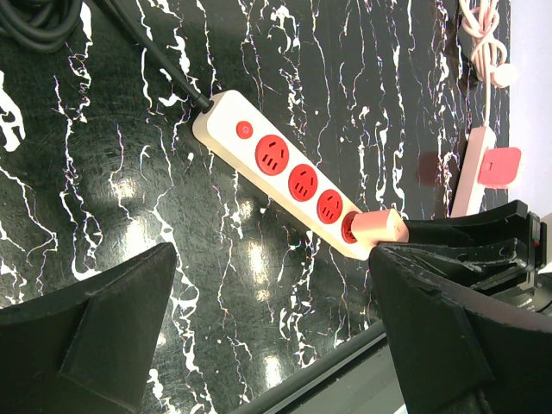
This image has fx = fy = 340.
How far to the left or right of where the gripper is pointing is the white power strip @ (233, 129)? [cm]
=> left: 3.5
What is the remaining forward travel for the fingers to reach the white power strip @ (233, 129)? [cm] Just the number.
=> 14.8
